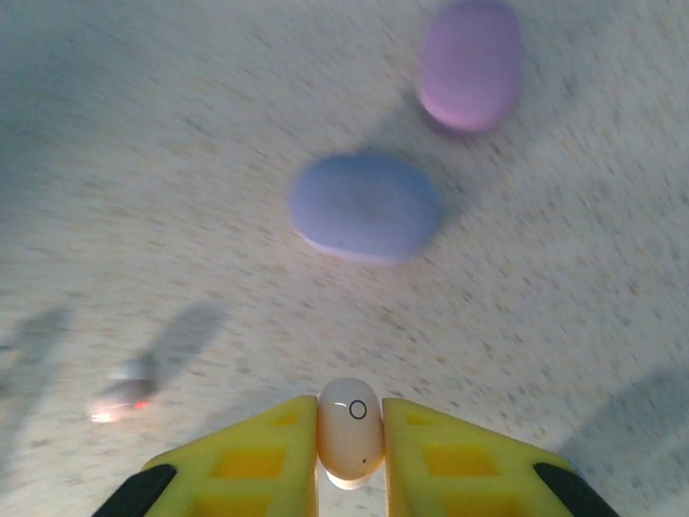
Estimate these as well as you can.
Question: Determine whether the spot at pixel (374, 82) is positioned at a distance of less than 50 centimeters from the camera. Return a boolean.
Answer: true

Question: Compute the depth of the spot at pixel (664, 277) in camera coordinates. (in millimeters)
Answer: 167 millimeters

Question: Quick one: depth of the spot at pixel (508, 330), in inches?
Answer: 6.7 inches

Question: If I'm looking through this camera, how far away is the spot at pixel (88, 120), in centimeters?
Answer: 22.2 centimeters

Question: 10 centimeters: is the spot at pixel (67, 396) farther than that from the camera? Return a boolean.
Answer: true

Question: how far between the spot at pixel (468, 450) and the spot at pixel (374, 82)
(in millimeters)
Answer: 178 millimeters

